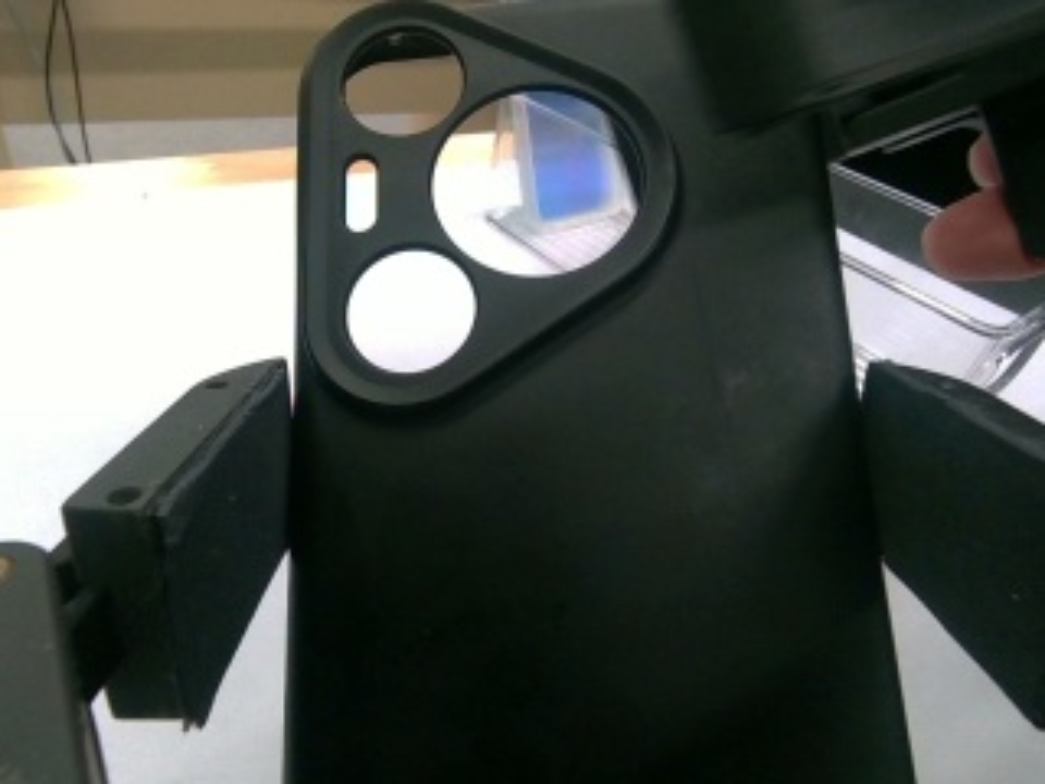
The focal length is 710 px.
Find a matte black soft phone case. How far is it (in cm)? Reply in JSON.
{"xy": [589, 612], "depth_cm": 9.0}
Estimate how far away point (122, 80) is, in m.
1.289
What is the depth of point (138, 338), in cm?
26.8
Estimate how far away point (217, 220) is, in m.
0.353
